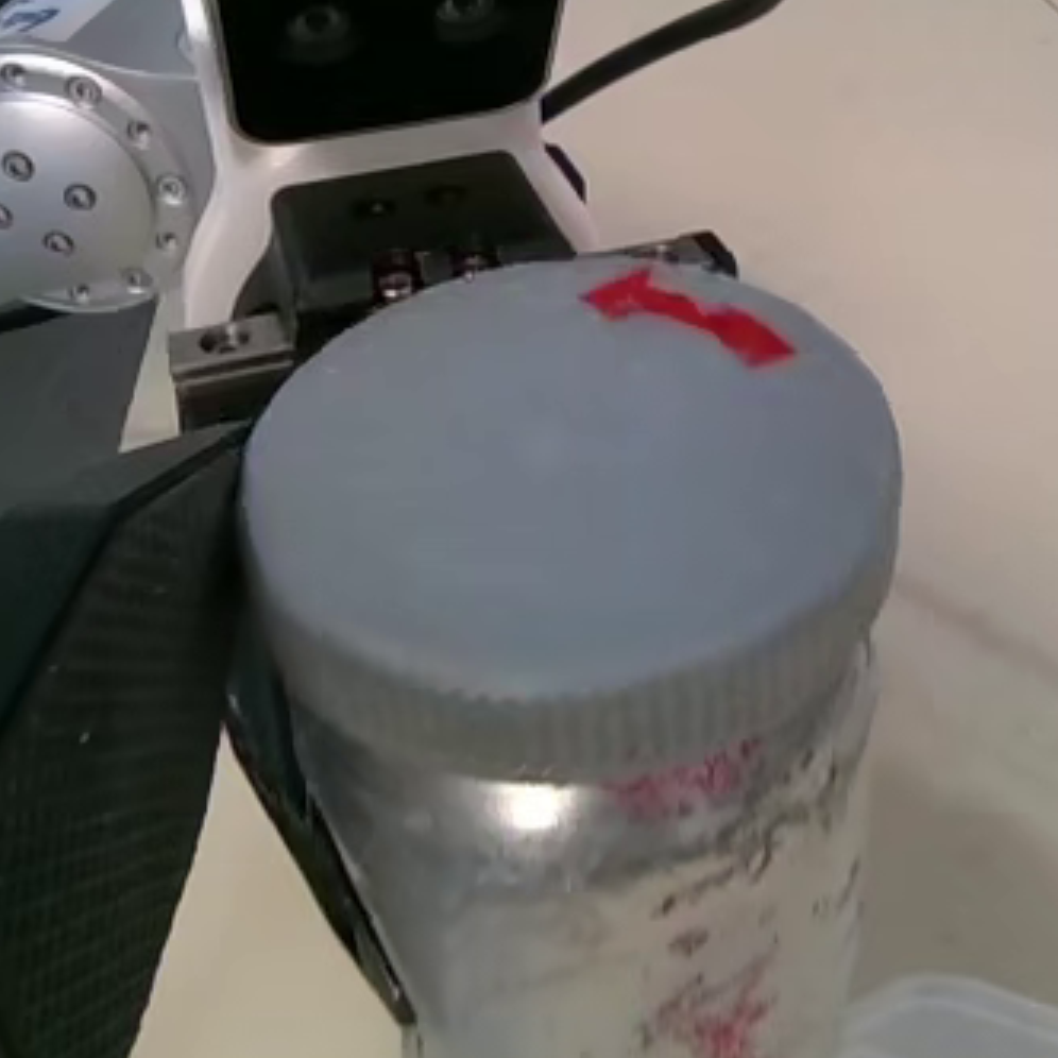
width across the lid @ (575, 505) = 45 millimeters
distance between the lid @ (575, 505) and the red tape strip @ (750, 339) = 21 millimeters
